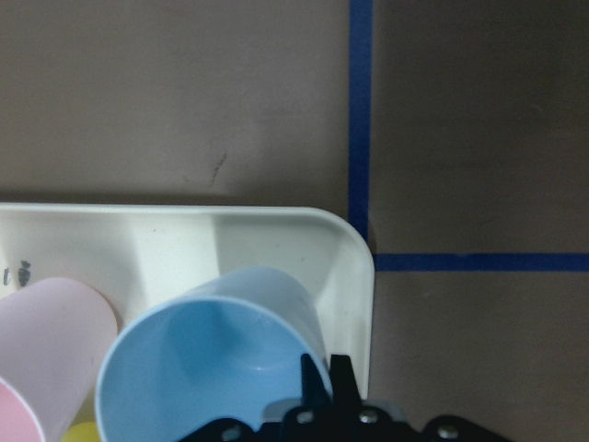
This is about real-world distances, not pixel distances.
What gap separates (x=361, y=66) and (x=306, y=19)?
0.104 ft

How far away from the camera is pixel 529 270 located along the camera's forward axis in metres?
0.216

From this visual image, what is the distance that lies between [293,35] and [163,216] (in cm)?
11.0

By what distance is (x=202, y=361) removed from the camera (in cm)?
20.6

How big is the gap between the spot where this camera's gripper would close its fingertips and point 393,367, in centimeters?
9.5

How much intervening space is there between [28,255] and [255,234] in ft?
0.424

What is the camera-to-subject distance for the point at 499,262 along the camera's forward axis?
21.6 cm

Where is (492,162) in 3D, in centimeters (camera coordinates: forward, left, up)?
(20.0, -9.1, 2.7)

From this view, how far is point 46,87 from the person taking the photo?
206 millimetres

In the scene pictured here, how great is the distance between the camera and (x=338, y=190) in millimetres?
210

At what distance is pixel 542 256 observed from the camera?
0.699ft

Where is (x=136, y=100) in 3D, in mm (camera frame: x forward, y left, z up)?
(204, 78, 57)

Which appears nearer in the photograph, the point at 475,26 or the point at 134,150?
the point at 475,26

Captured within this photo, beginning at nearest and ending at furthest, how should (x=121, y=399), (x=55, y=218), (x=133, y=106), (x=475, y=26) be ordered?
(x=121, y=399)
(x=475, y=26)
(x=133, y=106)
(x=55, y=218)

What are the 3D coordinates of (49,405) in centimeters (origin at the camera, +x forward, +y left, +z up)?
(17.2, 10.1, -7.5)

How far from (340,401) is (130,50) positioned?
0.576 feet

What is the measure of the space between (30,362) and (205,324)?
0.245ft

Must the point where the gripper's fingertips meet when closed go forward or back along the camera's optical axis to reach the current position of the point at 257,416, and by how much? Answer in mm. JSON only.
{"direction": "forward", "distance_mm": 33}

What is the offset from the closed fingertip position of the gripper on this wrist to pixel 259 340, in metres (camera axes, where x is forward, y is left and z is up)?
(0.061, 0.032, -0.004)

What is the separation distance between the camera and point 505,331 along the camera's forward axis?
229 mm

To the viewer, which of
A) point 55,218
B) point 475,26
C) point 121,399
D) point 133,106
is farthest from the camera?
point 55,218

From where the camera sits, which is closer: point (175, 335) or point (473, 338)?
point (175, 335)

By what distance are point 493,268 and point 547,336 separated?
0.052 m

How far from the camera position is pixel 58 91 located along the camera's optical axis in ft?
0.676

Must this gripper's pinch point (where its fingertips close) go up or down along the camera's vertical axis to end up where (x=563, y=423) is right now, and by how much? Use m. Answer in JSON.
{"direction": "down", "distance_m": 0.059}

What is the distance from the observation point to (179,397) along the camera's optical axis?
0.614ft

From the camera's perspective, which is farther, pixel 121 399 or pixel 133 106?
pixel 133 106
